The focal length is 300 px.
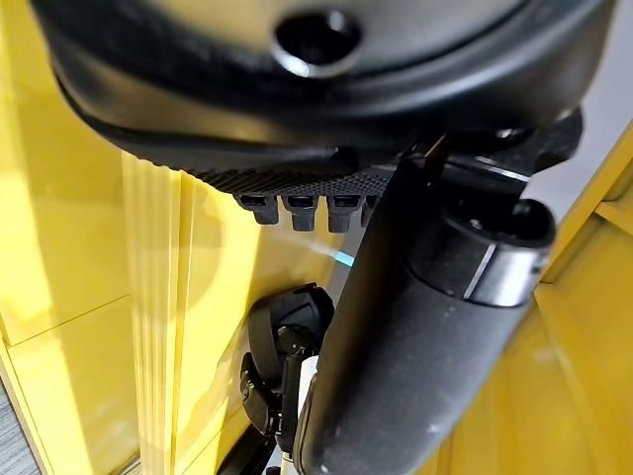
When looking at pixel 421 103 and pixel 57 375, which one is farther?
pixel 57 375

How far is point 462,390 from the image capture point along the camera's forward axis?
2.63 inches

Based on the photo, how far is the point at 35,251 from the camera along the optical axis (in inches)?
17.40

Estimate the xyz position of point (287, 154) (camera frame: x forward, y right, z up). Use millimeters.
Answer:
(65, -9, 20)

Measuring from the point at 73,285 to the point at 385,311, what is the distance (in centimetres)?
64.4

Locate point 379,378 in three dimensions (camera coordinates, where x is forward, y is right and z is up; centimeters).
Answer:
(7.0, 1.1, -3.0)

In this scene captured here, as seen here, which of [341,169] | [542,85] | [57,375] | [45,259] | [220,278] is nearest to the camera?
[542,85]

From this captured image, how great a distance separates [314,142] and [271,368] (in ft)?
1.107

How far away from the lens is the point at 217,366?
0.361m

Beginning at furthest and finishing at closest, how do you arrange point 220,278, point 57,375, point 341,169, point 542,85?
point 57,375 > point 220,278 > point 341,169 > point 542,85

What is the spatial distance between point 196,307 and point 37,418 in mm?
589

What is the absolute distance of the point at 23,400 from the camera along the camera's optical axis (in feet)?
1.762

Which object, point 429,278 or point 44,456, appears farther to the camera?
point 44,456

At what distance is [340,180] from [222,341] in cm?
31.5

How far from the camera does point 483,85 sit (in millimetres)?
46

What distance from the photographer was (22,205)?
0.402 m

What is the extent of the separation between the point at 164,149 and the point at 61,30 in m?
0.024

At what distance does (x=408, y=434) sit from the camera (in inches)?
2.91

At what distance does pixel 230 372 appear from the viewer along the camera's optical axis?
405 millimetres

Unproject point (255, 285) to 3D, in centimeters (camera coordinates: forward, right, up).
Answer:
(36.2, -9.1, -4.4)

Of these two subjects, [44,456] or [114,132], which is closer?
[114,132]

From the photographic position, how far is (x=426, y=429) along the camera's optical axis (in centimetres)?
7.2

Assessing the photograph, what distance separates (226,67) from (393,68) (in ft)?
0.086
